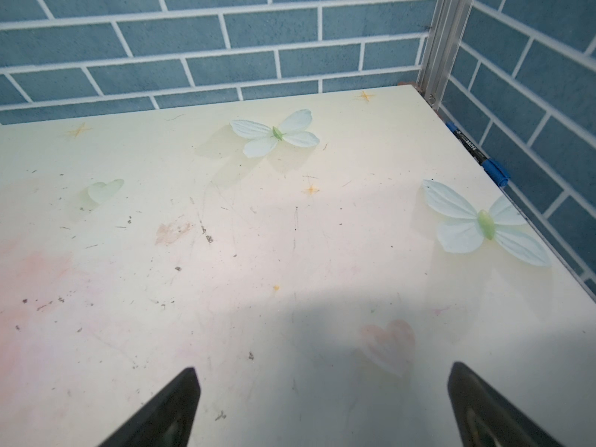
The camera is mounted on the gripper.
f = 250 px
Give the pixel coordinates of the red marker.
No red marker in view
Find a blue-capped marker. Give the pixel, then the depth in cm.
column 477, row 154, 29.4cm
